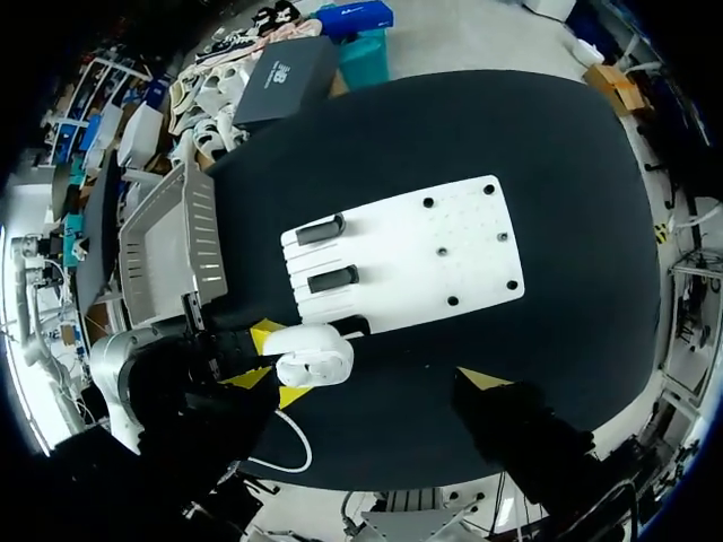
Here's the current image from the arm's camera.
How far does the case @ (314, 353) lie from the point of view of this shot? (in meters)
about 0.129 meters
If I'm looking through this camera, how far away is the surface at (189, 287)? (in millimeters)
about 379 millimeters
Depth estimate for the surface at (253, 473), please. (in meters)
about 0.421 meters
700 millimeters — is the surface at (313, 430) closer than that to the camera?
yes
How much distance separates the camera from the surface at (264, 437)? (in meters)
about 0.384 meters
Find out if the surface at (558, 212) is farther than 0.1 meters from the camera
yes
